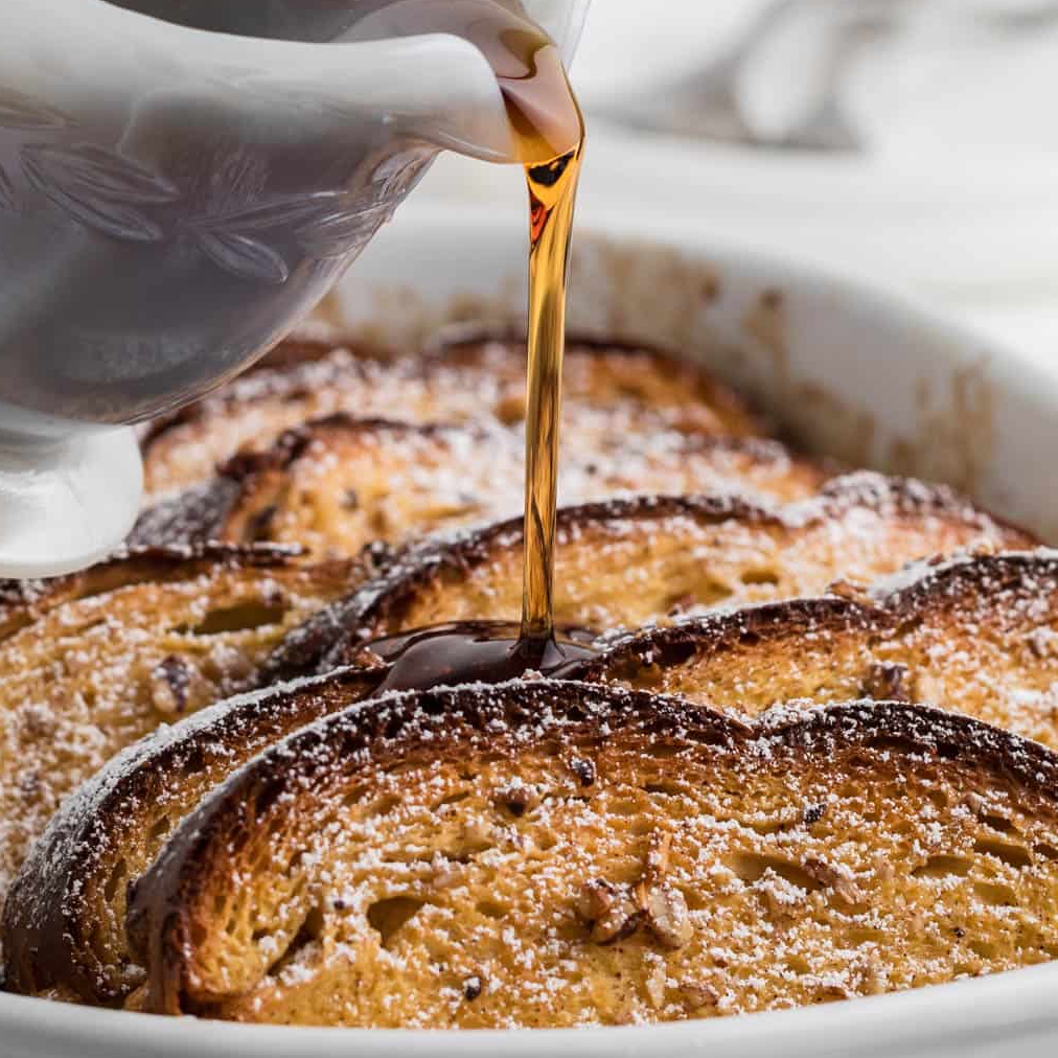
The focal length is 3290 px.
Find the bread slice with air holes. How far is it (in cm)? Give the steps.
Pixel: (657, 564)
Endpoints: (273, 653), (1017, 530)
Size in pixels = sqrt((1017 - 273)^2 + (653 - 530)^2) = 754 px
Real size: about 9.9 cm
Depth = focal length * real size / size in pixels = 3290 * 9.9 / 754 = 43.2 cm
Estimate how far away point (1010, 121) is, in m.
0.67
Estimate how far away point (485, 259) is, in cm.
52.9
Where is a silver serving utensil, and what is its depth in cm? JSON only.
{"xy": [826, 50], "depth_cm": 67.7}
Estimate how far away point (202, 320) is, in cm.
36.1
